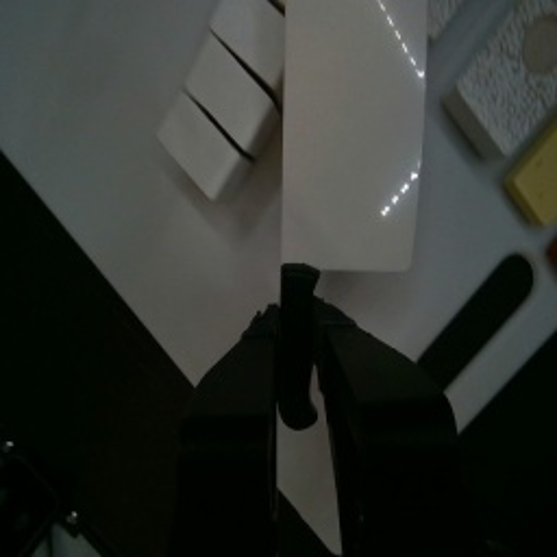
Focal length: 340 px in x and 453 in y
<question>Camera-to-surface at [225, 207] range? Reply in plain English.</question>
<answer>I'd estimate 0.201 meters.</answer>
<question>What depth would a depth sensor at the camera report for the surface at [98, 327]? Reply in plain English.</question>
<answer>0.218 meters, roughly.</answer>
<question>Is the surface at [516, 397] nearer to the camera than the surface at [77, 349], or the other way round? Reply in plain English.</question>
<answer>The surface at [516, 397], it seems.</answer>
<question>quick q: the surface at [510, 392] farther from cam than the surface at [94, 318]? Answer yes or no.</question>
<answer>no</answer>
